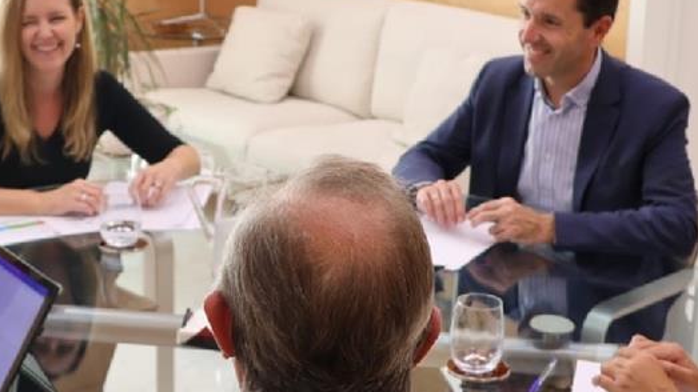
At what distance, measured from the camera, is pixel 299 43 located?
5.77 metres

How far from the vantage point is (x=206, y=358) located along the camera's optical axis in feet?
7.87

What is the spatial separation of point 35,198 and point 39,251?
21 cm

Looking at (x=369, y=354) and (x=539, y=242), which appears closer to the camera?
(x=369, y=354)

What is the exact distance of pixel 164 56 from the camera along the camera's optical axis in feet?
19.8

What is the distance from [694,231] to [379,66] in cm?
264

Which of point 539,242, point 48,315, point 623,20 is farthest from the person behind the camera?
point 623,20

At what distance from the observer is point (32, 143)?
3171mm

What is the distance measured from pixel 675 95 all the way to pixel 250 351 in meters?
1.99

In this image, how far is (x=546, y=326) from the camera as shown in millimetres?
2523

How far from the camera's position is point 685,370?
2.08m

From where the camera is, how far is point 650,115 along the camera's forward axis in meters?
3.03

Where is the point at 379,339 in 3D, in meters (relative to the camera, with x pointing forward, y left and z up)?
(1.23, -0.03, -0.13)

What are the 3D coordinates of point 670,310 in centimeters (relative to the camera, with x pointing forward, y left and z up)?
(267, -59, -21)

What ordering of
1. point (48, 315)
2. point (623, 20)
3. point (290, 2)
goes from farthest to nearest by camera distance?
point (290, 2) > point (623, 20) > point (48, 315)

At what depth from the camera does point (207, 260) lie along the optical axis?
2733 millimetres

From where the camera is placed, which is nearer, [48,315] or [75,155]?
[48,315]

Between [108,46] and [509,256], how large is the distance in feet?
9.80

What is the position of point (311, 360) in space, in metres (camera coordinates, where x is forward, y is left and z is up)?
(1.22, 0.03, -0.15)

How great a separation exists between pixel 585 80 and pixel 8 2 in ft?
4.26

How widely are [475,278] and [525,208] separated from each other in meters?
0.22

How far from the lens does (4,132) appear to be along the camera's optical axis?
314cm

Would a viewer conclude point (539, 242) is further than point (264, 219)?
Yes
